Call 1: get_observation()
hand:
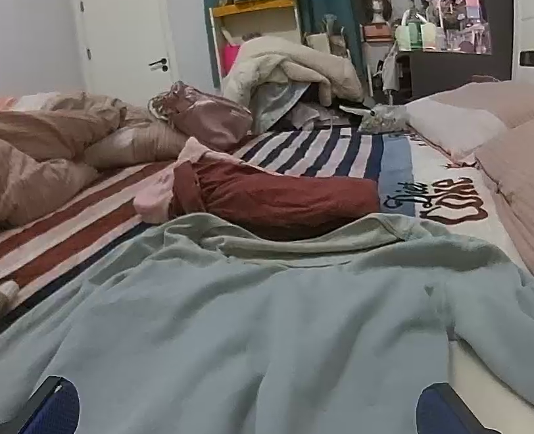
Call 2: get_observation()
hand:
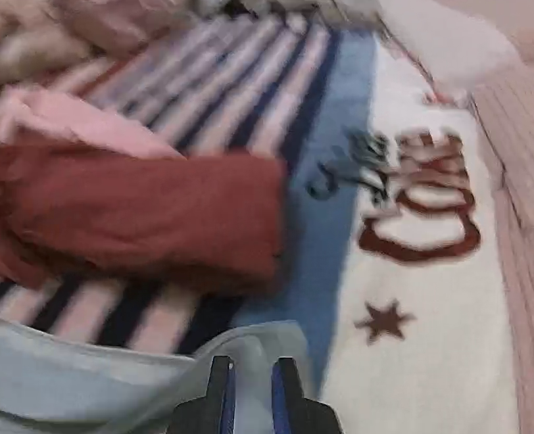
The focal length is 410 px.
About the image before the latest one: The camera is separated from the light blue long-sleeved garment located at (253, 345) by 29.2 centimetres.
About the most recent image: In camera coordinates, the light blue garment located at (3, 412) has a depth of 18.4 centimetres.
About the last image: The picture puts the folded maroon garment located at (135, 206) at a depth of 27.3 centimetres.
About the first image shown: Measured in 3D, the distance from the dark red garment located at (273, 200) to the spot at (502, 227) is 30.4 centimetres.
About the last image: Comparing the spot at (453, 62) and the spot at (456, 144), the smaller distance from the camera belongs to the spot at (456, 144).
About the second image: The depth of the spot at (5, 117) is 33.2 centimetres.
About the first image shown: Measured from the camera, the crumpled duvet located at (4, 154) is 70.4 centimetres away.
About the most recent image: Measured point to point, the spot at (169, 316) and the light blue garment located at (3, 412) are 13.0 centimetres apart.
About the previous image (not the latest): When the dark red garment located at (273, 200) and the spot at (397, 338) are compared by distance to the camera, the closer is the spot at (397, 338).
